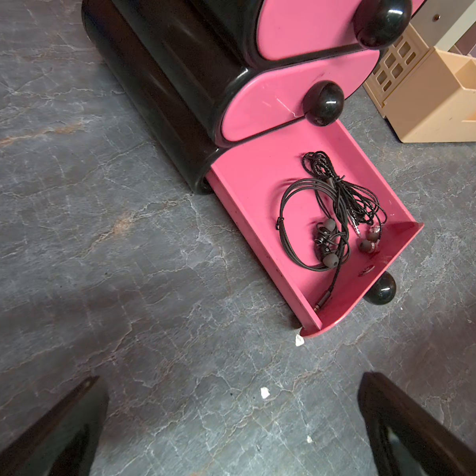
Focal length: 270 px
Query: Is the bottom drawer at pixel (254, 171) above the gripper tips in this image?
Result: Yes.
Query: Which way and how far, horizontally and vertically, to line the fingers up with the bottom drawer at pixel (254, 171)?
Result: 2.0 cm to the right, then 2.2 cm up.
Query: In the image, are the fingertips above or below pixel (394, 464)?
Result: Above.
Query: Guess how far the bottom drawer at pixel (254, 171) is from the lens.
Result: ~26.4 cm.
